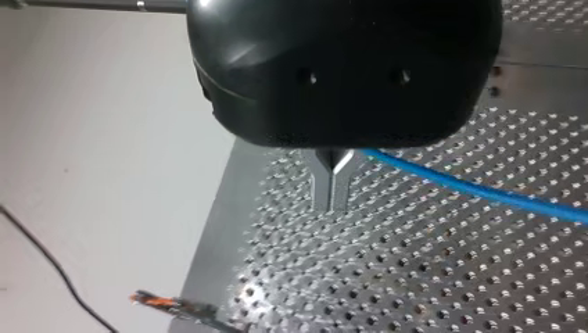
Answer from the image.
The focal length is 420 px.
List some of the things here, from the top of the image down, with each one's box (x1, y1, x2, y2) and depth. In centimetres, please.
1. thin black cable: [0, 204, 118, 333]; 50.7 cm
2. orange and black tool: [129, 290, 248, 333]; 41.9 cm

